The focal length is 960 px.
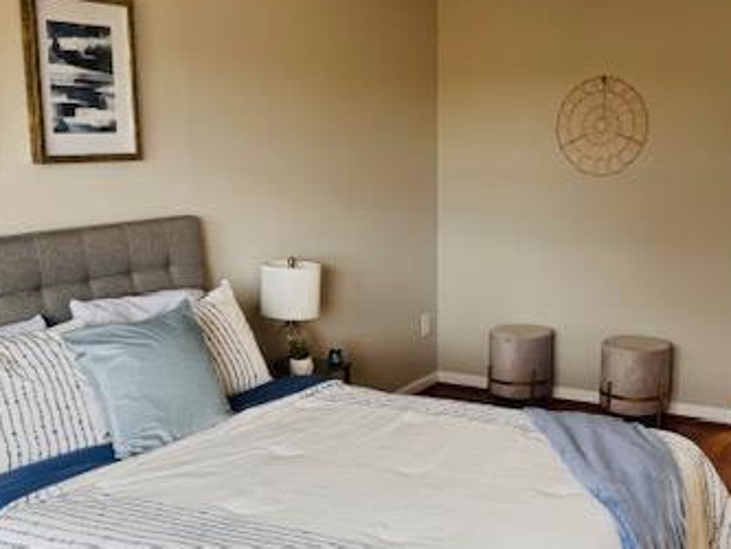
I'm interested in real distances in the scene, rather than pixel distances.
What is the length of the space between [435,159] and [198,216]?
6.81ft

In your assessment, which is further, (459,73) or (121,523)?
(459,73)

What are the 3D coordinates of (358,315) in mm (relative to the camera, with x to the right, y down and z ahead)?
(-30, 216, 5027)

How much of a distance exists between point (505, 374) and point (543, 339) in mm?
282

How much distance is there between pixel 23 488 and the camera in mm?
2510

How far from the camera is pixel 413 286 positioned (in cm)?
551

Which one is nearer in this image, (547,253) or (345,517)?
(345,517)

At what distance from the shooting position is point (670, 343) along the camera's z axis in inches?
197

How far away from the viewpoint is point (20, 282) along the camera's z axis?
123 inches

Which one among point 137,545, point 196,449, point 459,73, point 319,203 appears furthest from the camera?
point 459,73

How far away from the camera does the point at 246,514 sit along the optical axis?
236 centimetres

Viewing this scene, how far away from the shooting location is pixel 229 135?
4.07 metres

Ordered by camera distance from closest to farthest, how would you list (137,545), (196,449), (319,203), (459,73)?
1. (137,545)
2. (196,449)
3. (319,203)
4. (459,73)

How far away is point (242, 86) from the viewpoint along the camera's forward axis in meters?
4.12

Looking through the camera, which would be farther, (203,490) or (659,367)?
(659,367)

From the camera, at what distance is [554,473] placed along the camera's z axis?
256 centimetres

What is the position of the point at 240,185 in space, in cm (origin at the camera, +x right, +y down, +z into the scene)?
(-52, -37, 414)

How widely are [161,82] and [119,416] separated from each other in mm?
1472

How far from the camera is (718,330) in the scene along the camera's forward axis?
4871mm

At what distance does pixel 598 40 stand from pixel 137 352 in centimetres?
325

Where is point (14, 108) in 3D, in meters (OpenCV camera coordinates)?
(-1.13, -0.53, 3.22)

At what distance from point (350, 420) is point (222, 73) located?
1674mm

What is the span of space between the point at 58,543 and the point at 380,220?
3133 mm
